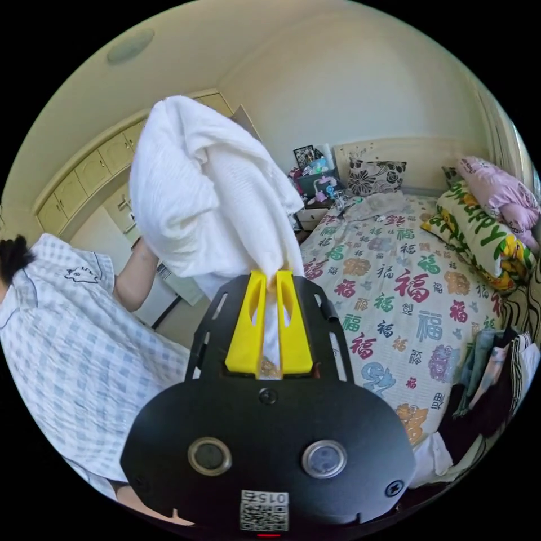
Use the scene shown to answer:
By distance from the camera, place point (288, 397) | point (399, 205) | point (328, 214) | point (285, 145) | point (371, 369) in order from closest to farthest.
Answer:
point (288, 397) < point (371, 369) < point (399, 205) < point (328, 214) < point (285, 145)

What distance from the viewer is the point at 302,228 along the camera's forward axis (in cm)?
212.7

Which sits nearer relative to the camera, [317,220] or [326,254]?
[326,254]

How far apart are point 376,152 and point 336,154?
1.566 feet

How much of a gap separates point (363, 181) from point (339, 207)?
374 mm

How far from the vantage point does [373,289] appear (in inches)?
27.62

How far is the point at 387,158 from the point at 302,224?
1.33m

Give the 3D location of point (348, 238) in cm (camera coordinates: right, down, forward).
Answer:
(58.9, -27.8, 108.5)

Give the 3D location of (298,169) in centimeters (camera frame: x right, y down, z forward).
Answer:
(38.3, -138.7, 180.8)

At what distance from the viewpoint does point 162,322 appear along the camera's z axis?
248.8 centimetres

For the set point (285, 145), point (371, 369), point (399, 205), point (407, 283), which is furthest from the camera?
point (285, 145)

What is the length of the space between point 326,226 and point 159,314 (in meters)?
3.04

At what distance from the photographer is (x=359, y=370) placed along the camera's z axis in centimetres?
48.5

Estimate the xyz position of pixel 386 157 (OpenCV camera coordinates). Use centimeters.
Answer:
(116.1, -116.5, 105.0)

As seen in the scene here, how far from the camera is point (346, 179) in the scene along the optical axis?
1514 millimetres

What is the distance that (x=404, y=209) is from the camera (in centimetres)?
97.1

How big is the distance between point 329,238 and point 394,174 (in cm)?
93.6

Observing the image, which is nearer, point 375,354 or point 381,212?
point 375,354

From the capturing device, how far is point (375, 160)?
114.3cm

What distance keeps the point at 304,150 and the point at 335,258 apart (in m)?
1.65

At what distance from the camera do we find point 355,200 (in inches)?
52.68

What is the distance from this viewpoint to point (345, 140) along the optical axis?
1274mm

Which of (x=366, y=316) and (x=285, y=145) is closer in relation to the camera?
(x=366, y=316)
